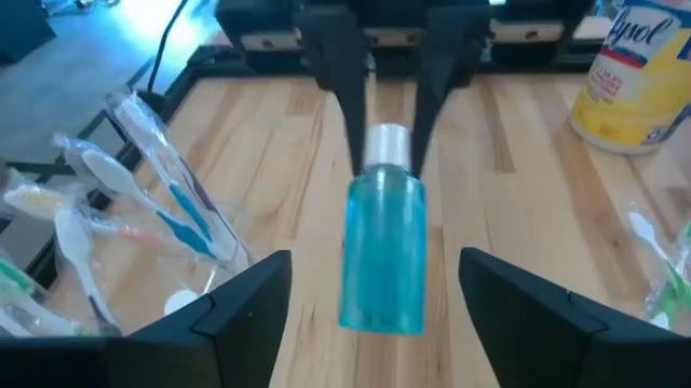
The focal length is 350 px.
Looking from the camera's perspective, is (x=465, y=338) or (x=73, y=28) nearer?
(x=465, y=338)

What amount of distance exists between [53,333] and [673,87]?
542mm

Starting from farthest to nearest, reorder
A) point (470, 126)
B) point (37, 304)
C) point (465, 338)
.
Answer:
point (470, 126)
point (465, 338)
point (37, 304)

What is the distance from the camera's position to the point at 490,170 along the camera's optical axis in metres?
0.415

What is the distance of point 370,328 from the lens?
0.138 metres

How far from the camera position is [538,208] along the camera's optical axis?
1.229 feet

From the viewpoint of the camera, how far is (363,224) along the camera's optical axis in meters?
0.150

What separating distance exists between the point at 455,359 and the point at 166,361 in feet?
0.945

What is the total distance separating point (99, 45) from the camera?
9.033 ft

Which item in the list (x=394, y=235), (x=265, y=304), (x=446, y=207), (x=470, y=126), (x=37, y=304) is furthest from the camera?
(x=470, y=126)

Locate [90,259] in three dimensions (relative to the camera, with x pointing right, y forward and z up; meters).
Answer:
(-0.161, 0.216, -0.039)

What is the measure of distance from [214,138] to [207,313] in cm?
47.9

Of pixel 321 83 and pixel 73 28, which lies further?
pixel 73 28

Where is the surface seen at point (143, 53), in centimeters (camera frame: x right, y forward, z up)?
(-154.2, 260.9, 108.8)

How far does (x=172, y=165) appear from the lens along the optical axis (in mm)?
283

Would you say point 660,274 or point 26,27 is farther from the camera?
point 26,27

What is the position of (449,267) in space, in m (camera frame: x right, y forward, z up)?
(0.099, 0.338, -0.068)

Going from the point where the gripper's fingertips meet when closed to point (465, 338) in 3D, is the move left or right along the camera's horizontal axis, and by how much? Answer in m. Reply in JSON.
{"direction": "right", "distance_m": 0.090}

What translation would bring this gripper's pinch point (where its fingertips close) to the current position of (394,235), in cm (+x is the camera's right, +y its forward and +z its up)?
(0.9, 3.6, 0.3)

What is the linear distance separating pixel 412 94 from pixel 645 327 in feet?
1.648

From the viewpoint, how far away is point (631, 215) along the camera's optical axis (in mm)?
341

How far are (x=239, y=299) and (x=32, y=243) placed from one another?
1.513 ft

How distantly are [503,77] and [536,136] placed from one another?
0.141 meters

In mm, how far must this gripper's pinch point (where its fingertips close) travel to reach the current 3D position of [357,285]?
38

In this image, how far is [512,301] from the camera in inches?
3.11

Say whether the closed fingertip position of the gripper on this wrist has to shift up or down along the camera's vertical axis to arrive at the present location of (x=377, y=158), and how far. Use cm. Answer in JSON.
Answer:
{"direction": "up", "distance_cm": 3.6}

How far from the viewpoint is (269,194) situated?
0.422 metres
